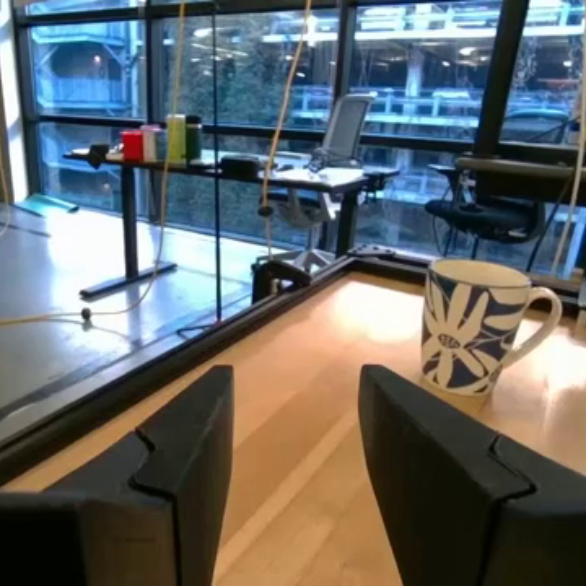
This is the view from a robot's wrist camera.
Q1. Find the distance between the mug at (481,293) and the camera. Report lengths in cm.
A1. 43.5

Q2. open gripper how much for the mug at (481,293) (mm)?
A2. 112

